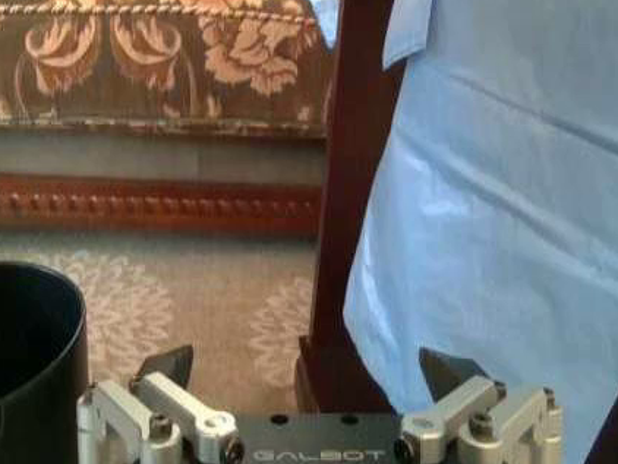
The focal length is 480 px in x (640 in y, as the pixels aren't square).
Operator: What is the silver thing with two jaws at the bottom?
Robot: It is a robot gripper.
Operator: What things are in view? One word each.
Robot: Gripper, carpet, container, fabric, wood
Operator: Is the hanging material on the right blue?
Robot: Yes, the hanging material on the right is blue.
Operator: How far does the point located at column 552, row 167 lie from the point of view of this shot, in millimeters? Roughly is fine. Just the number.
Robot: 303
